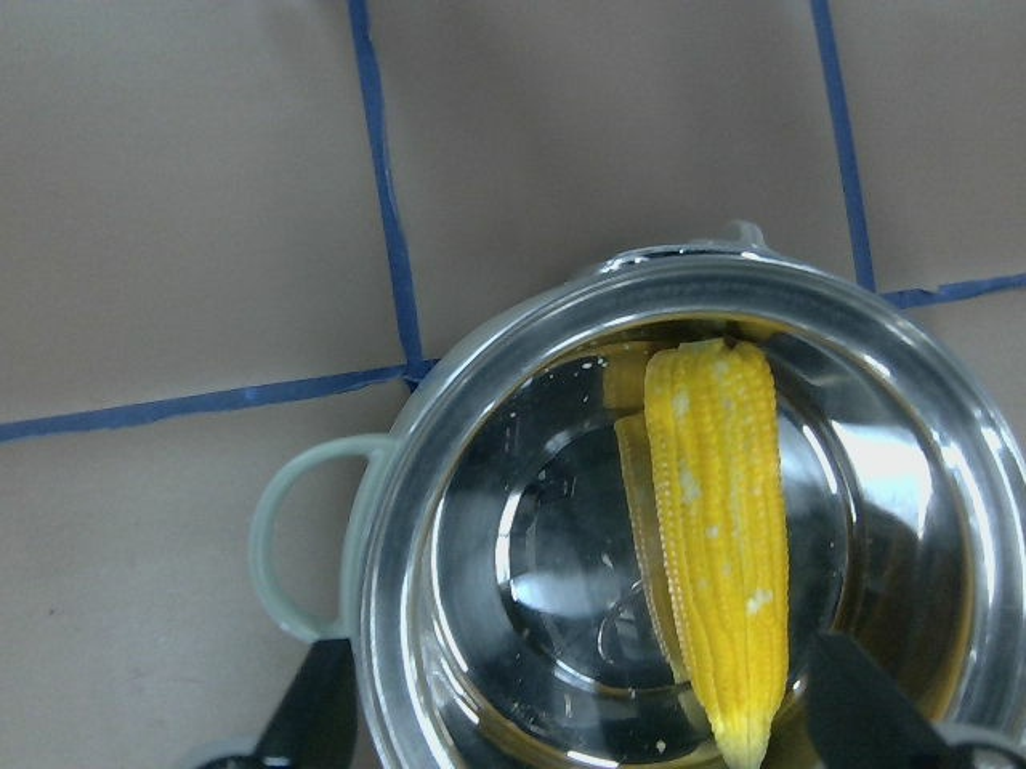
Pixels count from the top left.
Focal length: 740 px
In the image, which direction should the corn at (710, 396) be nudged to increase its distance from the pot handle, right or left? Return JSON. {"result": "right"}
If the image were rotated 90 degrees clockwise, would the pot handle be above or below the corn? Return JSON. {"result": "above"}
